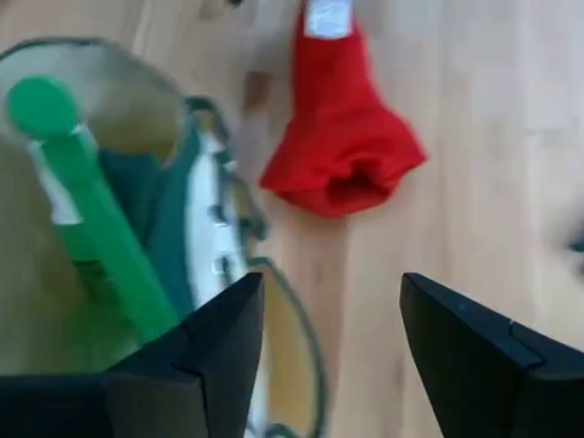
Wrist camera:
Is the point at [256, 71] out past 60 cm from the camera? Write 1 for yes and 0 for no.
0
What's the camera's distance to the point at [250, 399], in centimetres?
8.8 cm.
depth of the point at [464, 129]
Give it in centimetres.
30.3 cm.
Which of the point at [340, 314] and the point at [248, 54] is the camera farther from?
The point at [248, 54].
